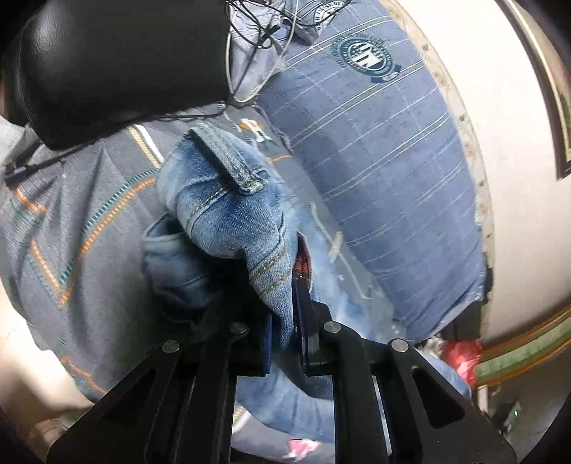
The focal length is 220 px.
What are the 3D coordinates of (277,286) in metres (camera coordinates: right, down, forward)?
(-0.002, 0.021, 0.083)

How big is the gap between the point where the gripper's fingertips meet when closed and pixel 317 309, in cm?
4.5

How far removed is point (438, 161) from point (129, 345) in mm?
688

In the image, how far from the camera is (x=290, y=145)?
476 mm

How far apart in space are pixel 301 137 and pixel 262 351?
47.3 centimetres

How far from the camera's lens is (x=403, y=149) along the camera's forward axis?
1.482 ft

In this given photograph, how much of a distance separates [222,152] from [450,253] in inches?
30.06

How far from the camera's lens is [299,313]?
0.084 m

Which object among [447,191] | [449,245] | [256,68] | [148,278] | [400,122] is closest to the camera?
[148,278]

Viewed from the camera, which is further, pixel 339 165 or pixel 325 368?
pixel 339 165

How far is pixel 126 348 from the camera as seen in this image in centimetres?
11.8

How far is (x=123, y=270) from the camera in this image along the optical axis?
141 mm

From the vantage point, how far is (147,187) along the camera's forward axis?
0.593 ft

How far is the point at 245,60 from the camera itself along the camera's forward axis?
285mm

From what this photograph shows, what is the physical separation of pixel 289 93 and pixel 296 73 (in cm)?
5.2

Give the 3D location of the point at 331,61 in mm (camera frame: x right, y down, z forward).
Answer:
(106, -381, 371)

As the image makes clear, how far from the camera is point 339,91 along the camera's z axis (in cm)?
40.3

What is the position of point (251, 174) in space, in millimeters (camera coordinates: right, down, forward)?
(-12, -23, 84)

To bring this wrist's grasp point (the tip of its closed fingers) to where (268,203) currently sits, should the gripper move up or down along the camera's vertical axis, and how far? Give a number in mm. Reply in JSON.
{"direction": "up", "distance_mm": 46}

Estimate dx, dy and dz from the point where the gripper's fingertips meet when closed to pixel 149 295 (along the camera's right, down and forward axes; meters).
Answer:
(-0.109, 0.016, 0.021)

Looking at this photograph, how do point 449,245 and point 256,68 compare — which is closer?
point 256,68

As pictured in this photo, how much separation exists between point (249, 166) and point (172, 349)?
0.249 feet

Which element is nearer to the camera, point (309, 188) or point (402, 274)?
point (309, 188)

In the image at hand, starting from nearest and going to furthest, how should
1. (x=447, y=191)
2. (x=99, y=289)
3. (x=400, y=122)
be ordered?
(x=99, y=289) < (x=400, y=122) < (x=447, y=191)

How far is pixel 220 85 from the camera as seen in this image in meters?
0.286

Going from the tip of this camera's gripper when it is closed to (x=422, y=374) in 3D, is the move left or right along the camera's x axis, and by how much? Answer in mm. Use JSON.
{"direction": "right", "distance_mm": 46}

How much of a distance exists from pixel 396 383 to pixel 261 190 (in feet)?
0.279
